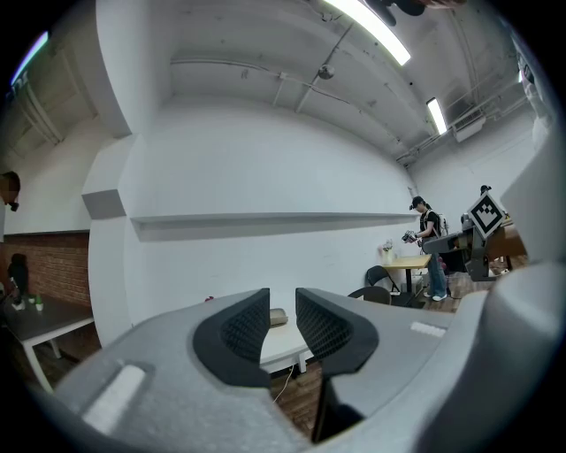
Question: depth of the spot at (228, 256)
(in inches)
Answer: 39.6 inches

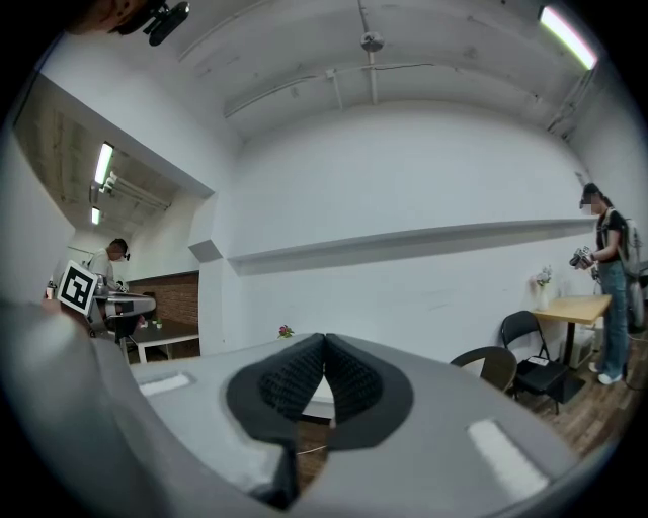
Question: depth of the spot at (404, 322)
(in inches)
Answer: 38.0 inches

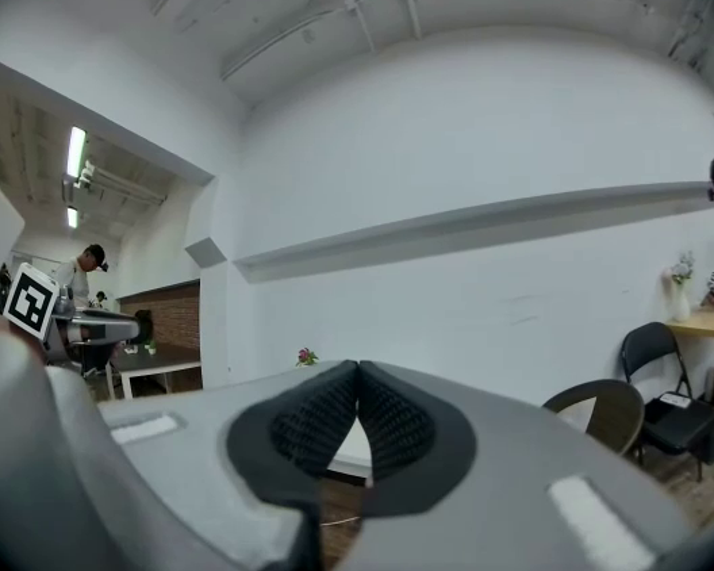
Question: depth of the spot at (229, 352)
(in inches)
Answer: 48.8 inches

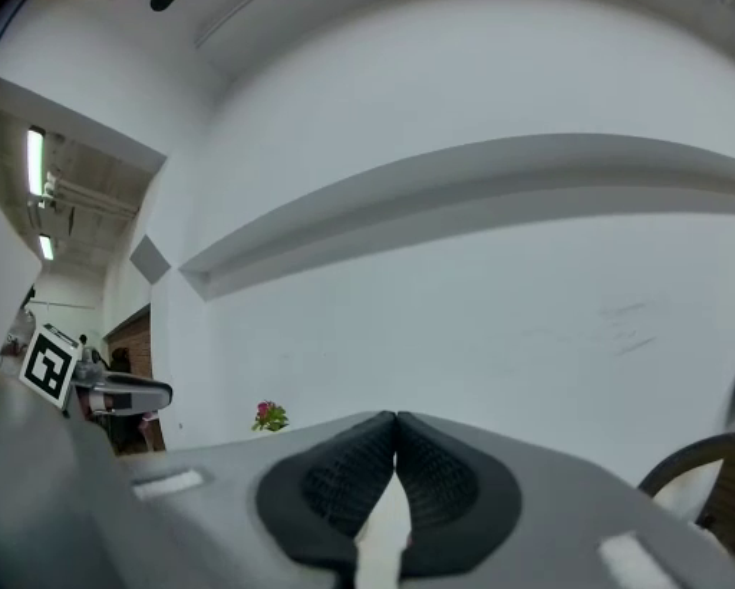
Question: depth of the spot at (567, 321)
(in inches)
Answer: 16.0 inches

